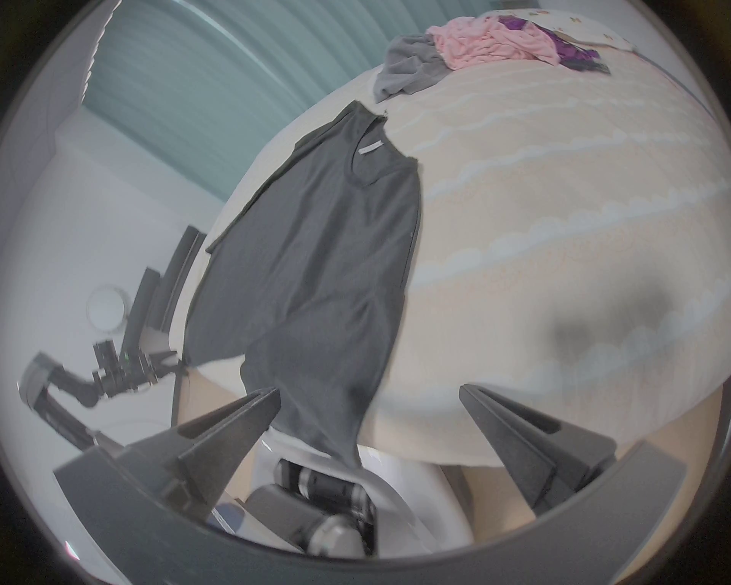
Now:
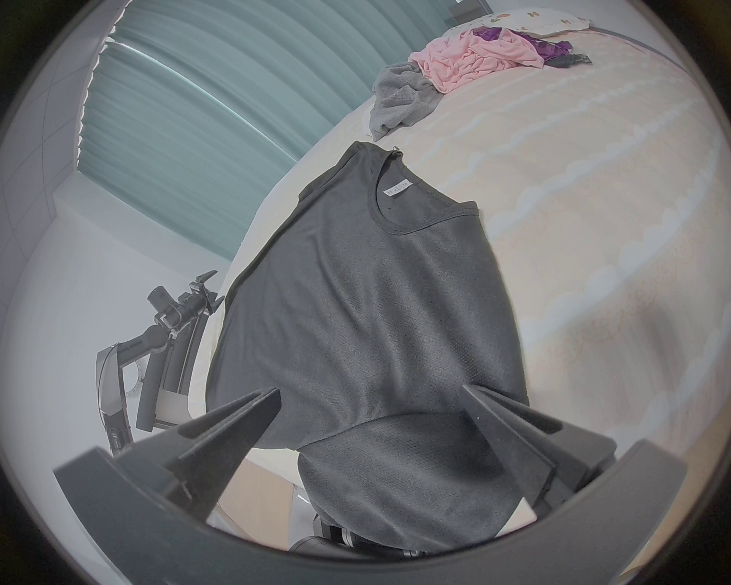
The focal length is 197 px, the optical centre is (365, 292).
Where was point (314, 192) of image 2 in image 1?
[308, 143]
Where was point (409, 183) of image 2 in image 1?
[380, 143]
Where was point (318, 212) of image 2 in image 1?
[307, 163]
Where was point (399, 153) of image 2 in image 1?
[384, 118]
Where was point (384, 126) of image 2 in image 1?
[384, 90]
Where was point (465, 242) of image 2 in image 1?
[402, 199]
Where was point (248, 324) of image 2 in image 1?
[230, 259]
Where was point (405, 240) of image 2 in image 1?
[360, 191]
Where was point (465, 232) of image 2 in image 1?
[405, 191]
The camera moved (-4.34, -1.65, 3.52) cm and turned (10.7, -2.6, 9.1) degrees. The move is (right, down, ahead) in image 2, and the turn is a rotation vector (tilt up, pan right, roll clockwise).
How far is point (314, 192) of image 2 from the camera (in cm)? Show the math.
In image 1: (308, 143)
Lens distortion: too large to triangulate
Depth ~ 38.1 cm
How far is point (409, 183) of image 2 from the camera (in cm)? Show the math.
In image 1: (380, 143)
Lens distortion: too large to triangulate
Depth ~ 20.2 cm
